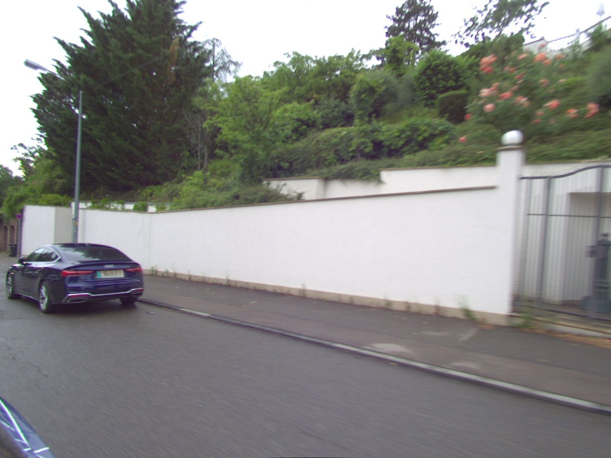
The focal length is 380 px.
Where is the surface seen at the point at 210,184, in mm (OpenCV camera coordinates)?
(-3502, -1587, 14076)

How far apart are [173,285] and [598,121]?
11.1 meters

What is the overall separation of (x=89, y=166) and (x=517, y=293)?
21724 mm

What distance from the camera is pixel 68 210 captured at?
22798 mm

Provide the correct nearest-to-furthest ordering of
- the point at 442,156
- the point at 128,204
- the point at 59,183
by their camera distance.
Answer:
1. the point at 442,156
2. the point at 128,204
3. the point at 59,183

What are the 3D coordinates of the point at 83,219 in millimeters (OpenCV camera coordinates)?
(-10968, -473, 19029)

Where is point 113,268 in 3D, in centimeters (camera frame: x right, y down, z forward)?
(-394, 80, 789)

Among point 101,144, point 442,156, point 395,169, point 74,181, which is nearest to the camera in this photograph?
point 442,156

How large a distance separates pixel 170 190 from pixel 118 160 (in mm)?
4292

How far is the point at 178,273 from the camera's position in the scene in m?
12.8

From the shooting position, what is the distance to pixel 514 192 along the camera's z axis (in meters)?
6.18

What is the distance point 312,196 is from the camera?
10.8m

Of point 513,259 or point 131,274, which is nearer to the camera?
point 513,259

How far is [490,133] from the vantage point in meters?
8.78

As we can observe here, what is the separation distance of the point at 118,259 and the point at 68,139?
15535 mm

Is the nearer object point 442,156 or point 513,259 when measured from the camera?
point 513,259

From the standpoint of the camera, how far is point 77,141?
1991cm

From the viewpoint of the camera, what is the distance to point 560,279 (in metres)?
7.18

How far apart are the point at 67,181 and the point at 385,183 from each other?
84.7ft

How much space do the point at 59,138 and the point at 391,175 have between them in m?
19.3

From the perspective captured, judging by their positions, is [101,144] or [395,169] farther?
[101,144]

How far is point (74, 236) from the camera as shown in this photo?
61.6 feet

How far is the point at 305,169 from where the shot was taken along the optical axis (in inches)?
485
